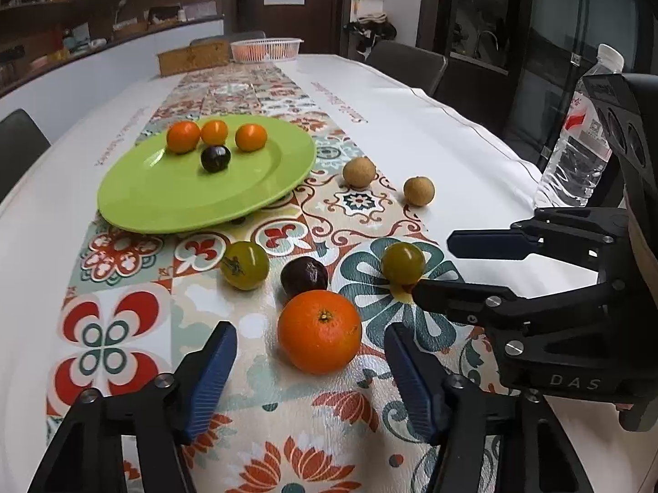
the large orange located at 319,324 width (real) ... 3.8 cm.
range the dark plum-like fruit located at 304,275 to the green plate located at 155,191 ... 17.7 cm.
